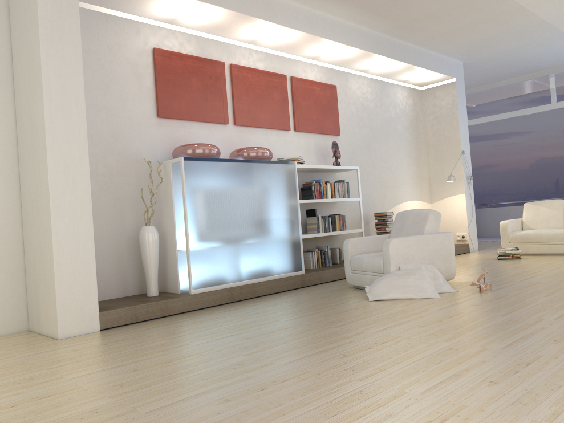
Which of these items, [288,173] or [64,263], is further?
[288,173]

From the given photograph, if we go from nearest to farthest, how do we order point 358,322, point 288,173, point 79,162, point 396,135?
point 358,322
point 79,162
point 288,173
point 396,135

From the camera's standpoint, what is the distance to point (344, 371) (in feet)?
9.02

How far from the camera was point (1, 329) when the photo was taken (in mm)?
4497

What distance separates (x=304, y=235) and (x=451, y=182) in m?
4.16

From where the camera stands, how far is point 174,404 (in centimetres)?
243

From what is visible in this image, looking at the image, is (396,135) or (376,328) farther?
(396,135)

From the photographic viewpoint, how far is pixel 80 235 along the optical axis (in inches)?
170

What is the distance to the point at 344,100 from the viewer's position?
26.7 ft

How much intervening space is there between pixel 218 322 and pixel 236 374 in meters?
1.57

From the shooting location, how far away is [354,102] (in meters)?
8.33

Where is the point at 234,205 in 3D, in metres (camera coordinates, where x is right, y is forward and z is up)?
(-0.52, 5.55, 0.07)

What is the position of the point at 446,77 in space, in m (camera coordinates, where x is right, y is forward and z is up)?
(3.02, 9.29, 2.46)

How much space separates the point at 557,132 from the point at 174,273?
14031 mm

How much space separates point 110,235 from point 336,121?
4.09 metres

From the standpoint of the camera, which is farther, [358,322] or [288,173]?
[288,173]

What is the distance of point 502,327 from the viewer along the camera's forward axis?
3472 millimetres

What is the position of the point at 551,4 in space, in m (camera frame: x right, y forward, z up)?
(3.77, 7.09, 2.90)

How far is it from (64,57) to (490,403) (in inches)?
161

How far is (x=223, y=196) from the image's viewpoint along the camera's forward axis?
17.9ft

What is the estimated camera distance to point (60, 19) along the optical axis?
4312 mm

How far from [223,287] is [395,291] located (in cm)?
178

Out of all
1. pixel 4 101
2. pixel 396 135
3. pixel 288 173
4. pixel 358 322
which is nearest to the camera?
pixel 358 322
